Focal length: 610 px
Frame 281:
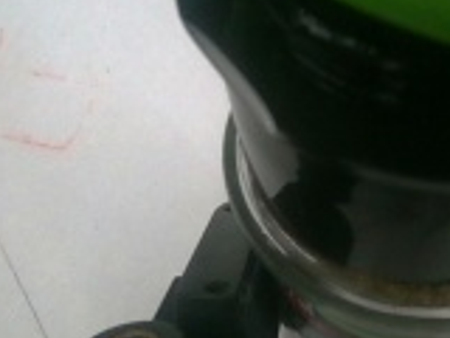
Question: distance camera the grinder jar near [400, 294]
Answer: The grinder jar near [400, 294] has a depth from the camera of 2.4 inches.

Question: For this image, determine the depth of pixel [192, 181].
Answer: The depth of pixel [192, 181] is 6.3 inches.

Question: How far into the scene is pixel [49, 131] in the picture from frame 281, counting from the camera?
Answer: The distance between the lens and pixel [49, 131] in the picture from frame 281 is 6.9 inches.

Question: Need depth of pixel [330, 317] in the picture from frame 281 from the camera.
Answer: Pixel [330, 317] in the picture from frame 281 has a depth from the camera of 2.6 inches.

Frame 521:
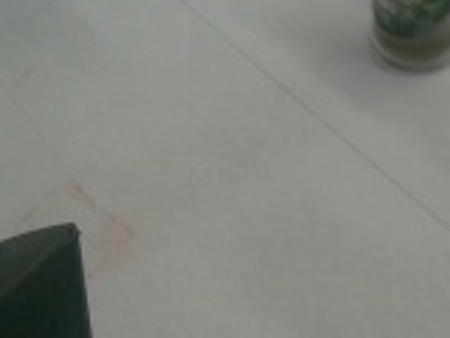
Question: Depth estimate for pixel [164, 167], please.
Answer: The camera sees pixel [164, 167] at a depth of 10.0 inches.

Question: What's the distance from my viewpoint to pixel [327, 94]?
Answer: From the look of it, pixel [327, 94] is 10.1 inches from the camera.

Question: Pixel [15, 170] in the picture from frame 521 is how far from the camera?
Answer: The picture puts pixel [15, 170] in the picture from frame 521 at a depth of 10.7 inches.

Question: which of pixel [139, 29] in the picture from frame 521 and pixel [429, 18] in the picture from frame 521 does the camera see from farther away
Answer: Of pixel [139, 29] in the picture from frame 521 and pixel [429, 18] in the picture from frame 521, the one sitting further away is pixel [139, 29] in the picture from frame 521.

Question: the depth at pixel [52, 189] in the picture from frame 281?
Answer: The camera is separated from pixel [52, 189] in the picture from frame 281 by 6.5 inches.

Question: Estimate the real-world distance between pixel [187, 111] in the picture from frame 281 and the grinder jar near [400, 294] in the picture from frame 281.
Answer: Straight-line distance, pixel [187, 111] in the picture from frame 281 to the grinder jar near [400, 294] in the picture from frame 281: 4.7 inches.

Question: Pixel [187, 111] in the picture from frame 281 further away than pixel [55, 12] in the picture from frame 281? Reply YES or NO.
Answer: NO

